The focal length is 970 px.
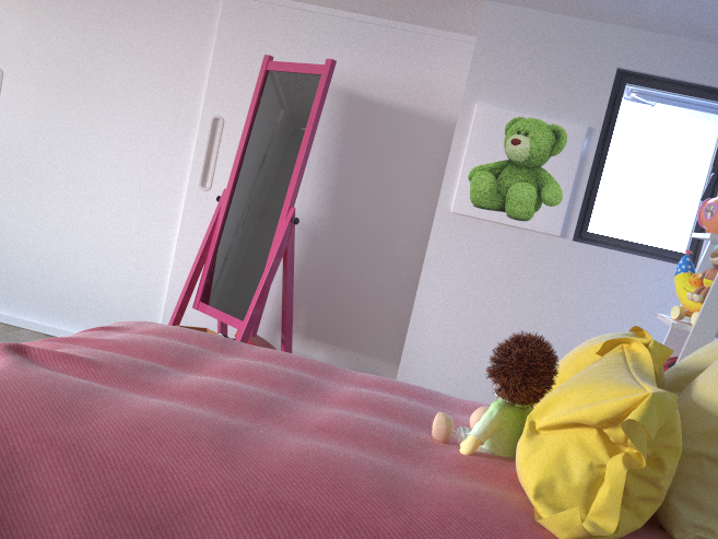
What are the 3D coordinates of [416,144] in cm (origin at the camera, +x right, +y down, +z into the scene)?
(26, -55, 438)

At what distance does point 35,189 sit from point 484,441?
318cm

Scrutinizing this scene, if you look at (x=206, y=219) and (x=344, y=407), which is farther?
(x=206, y=219)

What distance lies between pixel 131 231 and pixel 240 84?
34.2 inches

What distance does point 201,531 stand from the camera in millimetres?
1725

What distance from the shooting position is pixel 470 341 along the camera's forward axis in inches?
158

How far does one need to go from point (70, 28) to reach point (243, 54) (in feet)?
2.82

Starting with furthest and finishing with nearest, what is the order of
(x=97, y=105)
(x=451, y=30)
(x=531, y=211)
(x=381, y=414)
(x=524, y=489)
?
(x=97, y=105)
(x=451, y=30)
(x=531, y=211)
(x=381, y=414)
(x=524, y=489)

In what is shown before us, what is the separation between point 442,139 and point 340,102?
489mm

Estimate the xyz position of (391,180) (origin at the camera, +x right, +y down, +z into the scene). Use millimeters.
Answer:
(147, -395, 4402)

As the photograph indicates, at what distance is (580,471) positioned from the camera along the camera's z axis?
1.88 metres

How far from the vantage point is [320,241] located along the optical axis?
14.7ft

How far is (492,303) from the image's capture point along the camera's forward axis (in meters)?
3.99

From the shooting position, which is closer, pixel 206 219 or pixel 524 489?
pixel 524 489

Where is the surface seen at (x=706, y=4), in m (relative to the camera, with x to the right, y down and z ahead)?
(1.23, -0.93, 3.54)

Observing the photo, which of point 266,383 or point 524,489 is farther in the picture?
point 266,383

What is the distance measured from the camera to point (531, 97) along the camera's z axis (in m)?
3.93

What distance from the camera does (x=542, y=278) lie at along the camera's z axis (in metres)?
3.95

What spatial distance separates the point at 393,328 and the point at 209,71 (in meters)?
1.45

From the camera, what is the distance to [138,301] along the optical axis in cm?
465

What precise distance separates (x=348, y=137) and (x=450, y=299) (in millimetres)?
930

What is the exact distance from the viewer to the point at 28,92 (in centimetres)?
469

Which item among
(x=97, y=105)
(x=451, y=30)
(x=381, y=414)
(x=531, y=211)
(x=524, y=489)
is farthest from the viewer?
(x=97, y=105)
